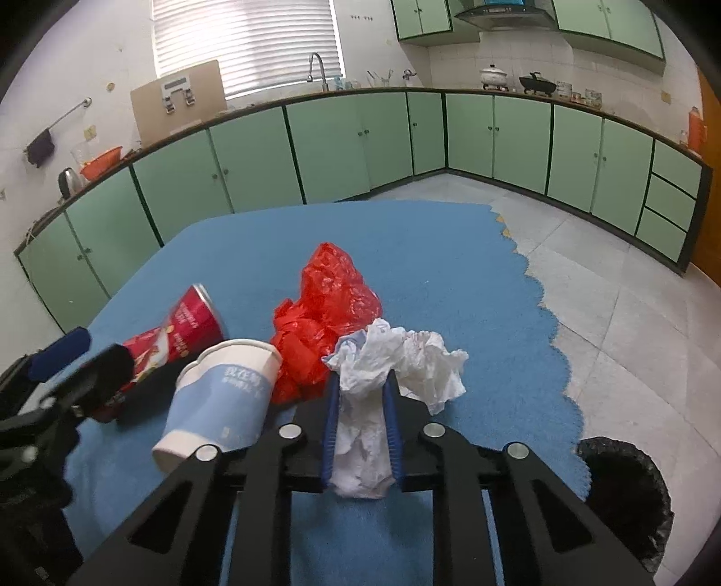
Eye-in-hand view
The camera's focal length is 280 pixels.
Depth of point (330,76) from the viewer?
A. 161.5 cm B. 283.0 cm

A

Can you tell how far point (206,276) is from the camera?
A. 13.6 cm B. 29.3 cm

B

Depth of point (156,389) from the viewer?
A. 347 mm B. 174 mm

B

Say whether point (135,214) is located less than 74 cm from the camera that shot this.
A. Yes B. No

B

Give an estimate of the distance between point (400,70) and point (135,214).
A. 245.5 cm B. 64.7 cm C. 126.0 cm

A

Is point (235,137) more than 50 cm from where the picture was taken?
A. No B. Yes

B

